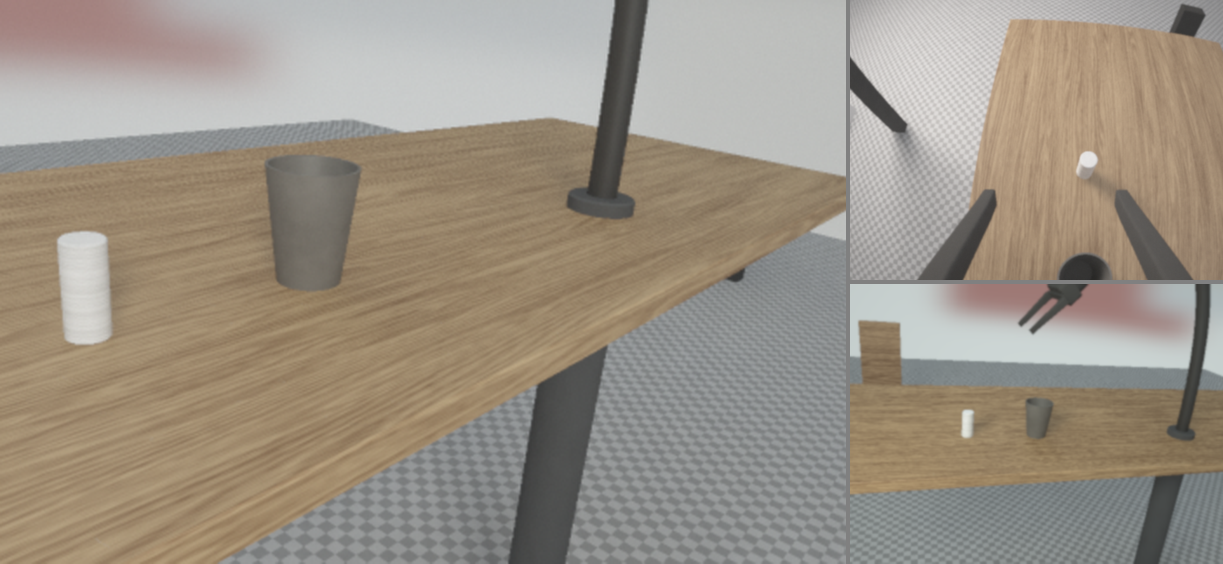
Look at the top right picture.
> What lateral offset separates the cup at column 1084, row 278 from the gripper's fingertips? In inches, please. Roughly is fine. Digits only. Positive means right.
+2
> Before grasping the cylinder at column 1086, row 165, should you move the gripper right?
Yes
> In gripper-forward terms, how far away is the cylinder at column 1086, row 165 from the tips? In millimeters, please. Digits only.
257
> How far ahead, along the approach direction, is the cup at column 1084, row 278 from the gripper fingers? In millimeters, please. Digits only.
168
